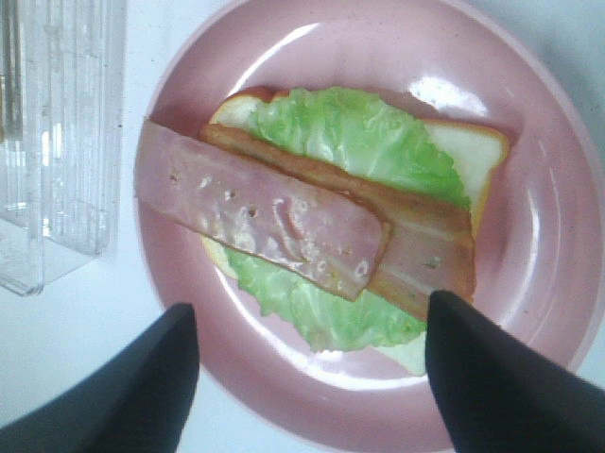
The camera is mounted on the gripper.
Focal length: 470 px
[request] Please give the three-axis offset from the jaws to the lettuce near [345, 127].
[reply] right 19 mm, up 35 mm, forward 86 mm
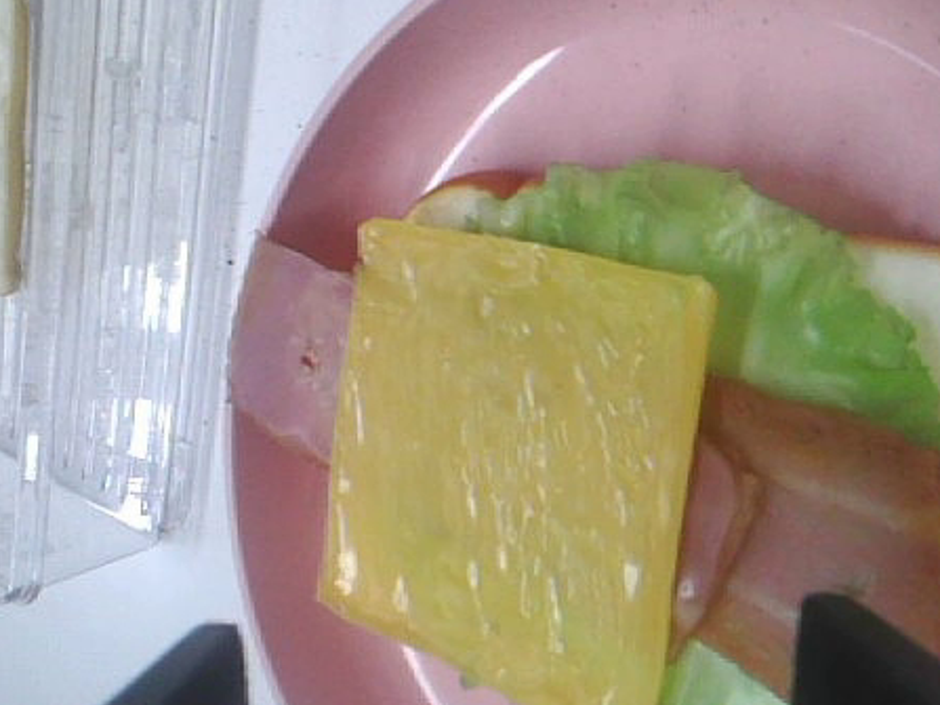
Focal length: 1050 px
[request] Please give the three-axis offset from the jaws to the cheese near [522, 398].
[reply] right 6 mm, up 7 mm, forward 77 mm
